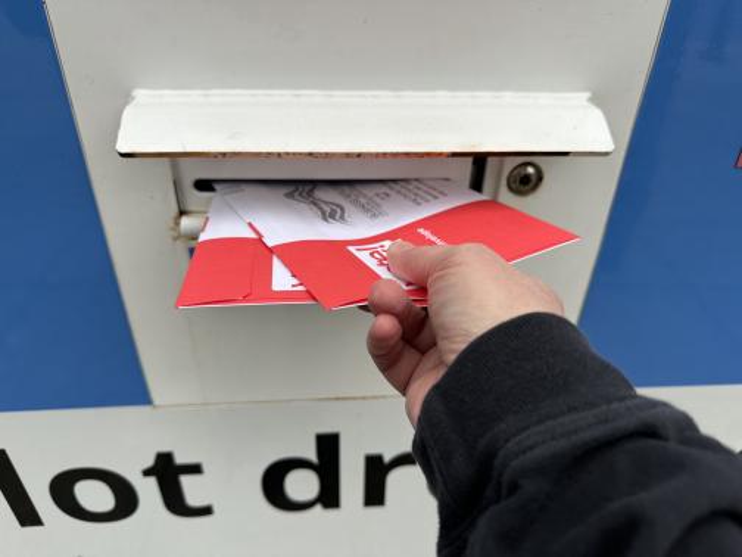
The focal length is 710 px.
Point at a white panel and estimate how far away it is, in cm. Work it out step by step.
Pixel: (359, 125)
Endpoints: (121, 121), (607, 125)
Span in the image = sqrt((607 - 121)^2 + (125 - 121)^2) = 486 px
Real span ≈ 30.0 cm
Distance = focal length * real span / span in the image = 710 * 30.0 / 486 = 43.8 cm
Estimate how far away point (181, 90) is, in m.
0.439
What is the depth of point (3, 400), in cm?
54.9
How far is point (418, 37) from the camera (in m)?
0.436
